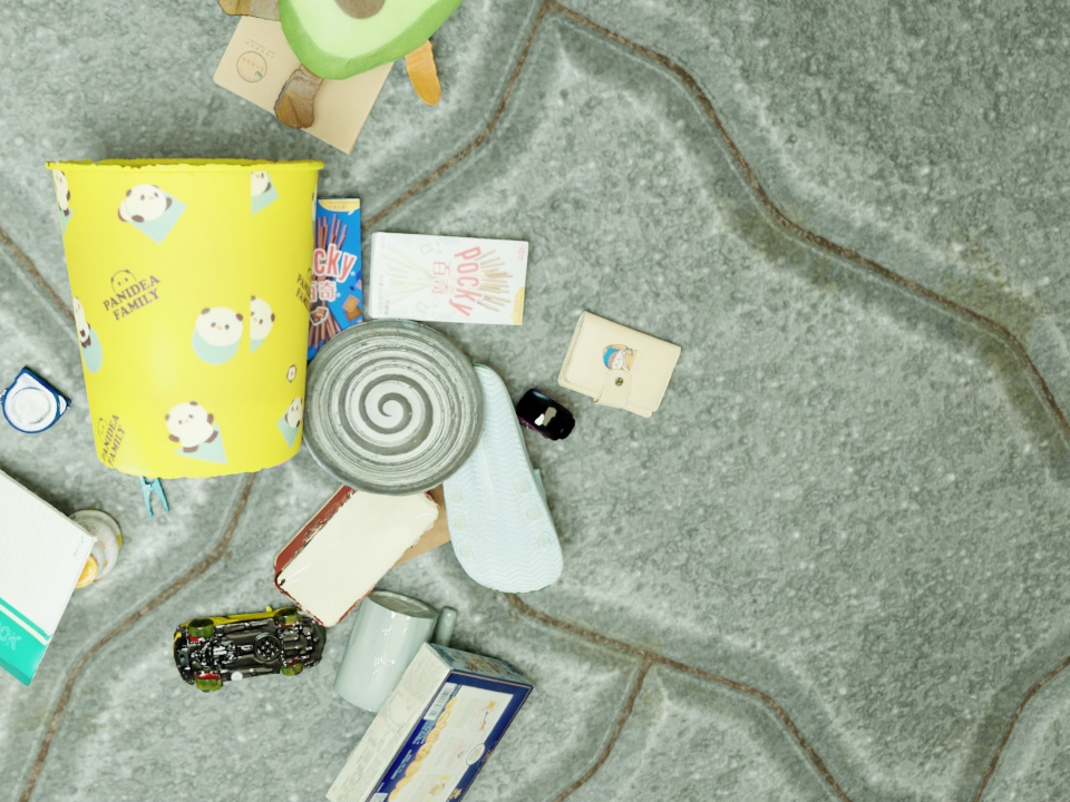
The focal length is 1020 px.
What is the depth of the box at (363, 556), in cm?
100.6
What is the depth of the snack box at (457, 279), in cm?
102.1
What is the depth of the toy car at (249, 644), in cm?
103.5
